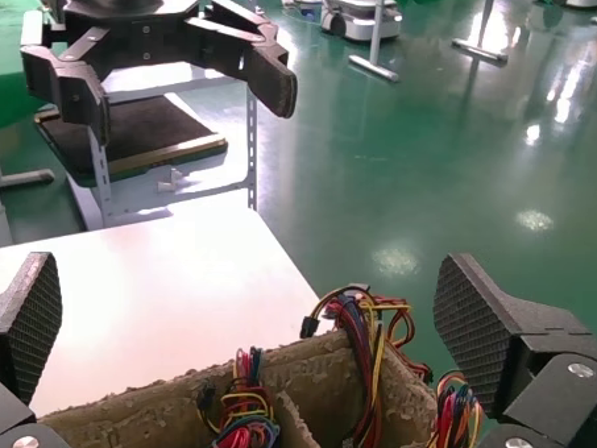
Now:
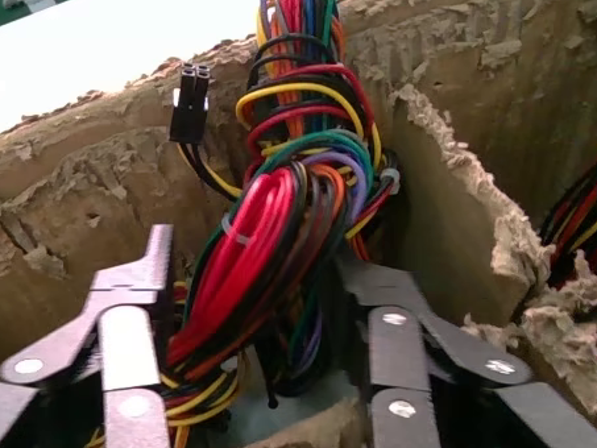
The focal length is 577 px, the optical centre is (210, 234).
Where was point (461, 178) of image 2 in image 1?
[301, 433]
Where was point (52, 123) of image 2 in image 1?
[142, 392]
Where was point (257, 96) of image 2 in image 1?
[231, 396]
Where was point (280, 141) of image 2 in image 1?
[236, 411]
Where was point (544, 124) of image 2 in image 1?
[339, 405]
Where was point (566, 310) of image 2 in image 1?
out of view
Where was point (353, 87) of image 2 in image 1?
[264, 395]
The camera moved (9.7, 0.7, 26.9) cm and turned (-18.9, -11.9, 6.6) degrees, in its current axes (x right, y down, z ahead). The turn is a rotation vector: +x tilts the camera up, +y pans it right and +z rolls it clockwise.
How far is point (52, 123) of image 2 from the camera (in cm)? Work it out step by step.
Same point in image 1: (142, 392)
Lens distortion: small
Corrected for the turn = (142, 392) rotated by (18.9, 11.9, -6.6) degrees = (271, 197)
Disparity in x = 271 - 52 = 219 px
Pixels from centre = 271 - 210 = 61 px
Depth = (focal length × move right - pixels from centre × move ahead) / disparity = (577 × 9.7 - 61 × 26.9) / 219 = (5596.9 - 1640.9) / 219 = 3956 / 219 = 18.1 cm
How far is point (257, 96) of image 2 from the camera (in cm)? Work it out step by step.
Same point in image 1: (231, 396)
Lens distortion: small
Corrected for the turn = (231, 396) rotated by (18.9, 11.9, -6.6) degrees = (359, 193)
Disparity in x = 359 - 257 = 102 px
Pixels from centre = 359 - 210 = 149 px
Depth = (focal length × move right - pixels from centre × move ahead) / disparity = (577 × 9.7 - 149 × 26.9) / 102 = (5596.9 - 4008.1) / 102 = 1588.8 / 102 = 15.6 cm
